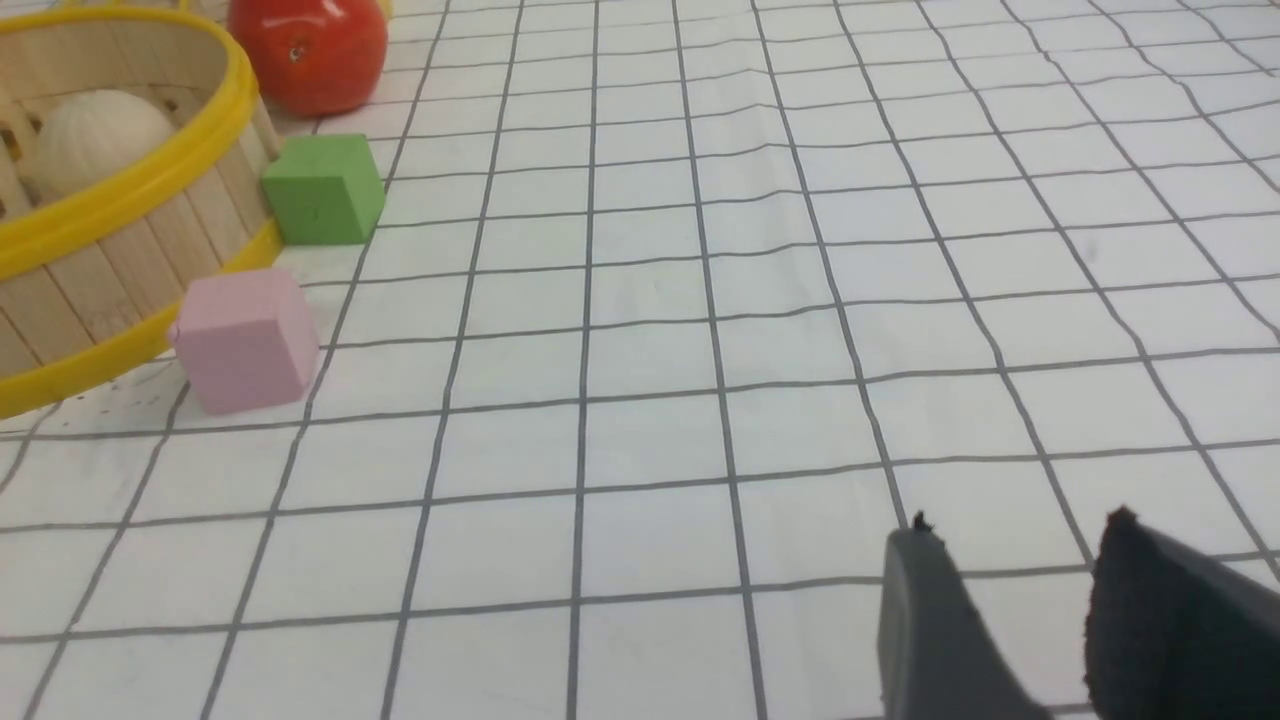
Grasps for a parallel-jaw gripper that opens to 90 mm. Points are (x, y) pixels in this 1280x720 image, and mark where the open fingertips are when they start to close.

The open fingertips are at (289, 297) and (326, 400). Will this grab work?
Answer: Yes

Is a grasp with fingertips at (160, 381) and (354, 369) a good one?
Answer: Yes

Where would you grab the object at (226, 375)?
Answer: [[138, 382], [378, 336]]

